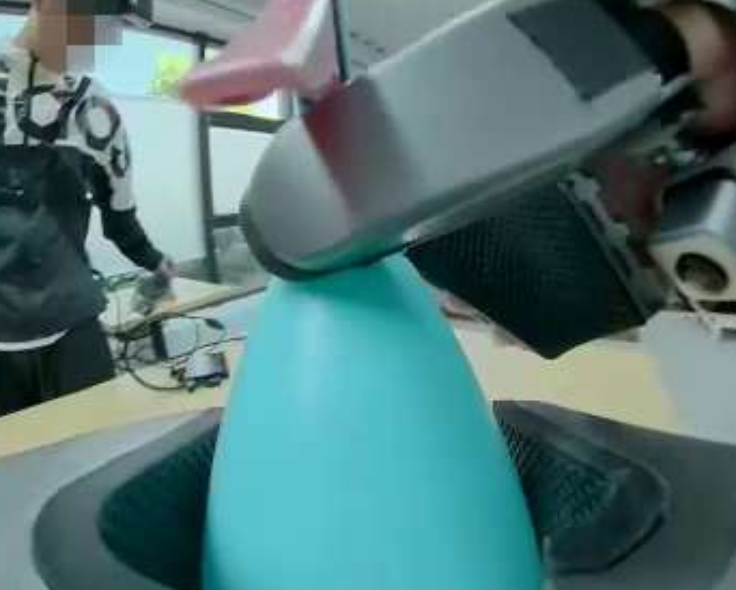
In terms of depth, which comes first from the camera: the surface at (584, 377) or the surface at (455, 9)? The surface at (584, 377), it seems.
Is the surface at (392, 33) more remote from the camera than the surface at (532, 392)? Yes
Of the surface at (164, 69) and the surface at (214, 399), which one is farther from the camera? The surface at (164, 69) is further.
